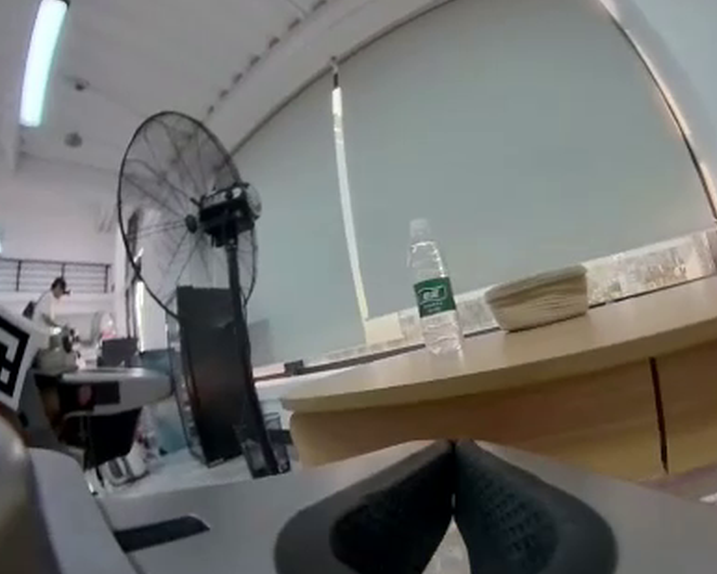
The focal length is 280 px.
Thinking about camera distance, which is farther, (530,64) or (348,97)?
(348,97)

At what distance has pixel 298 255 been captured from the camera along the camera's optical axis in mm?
2160

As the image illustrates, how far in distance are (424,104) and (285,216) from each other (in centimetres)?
134.1

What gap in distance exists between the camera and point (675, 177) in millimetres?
688

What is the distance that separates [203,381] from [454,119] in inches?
89.77

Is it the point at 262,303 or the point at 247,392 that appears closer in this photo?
the point at 247,392

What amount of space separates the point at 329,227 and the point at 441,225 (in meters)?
0.825

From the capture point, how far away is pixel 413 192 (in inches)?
61.22

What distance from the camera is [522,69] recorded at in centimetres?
116.4

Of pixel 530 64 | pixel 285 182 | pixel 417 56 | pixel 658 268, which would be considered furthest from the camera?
pixel 285 182

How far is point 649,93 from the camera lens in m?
0.736

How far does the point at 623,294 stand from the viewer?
961 mm

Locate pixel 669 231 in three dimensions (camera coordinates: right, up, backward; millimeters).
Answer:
(1296, 268, -715)

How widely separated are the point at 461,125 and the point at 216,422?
2446 mm

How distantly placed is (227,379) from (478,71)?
8.494ft

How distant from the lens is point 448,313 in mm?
442

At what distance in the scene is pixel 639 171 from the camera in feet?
2.621

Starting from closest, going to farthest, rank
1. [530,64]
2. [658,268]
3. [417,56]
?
[658,268] → [530,64] → [417,56]

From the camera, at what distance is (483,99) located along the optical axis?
4.289 ft

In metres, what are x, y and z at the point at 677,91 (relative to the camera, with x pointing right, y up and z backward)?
(1.357, 0.970, -0.592)

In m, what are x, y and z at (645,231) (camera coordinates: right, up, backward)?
(1.205, 0.266, -0.789)

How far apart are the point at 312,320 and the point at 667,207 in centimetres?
217.5

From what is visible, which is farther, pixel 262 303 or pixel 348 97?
pixel 262 303
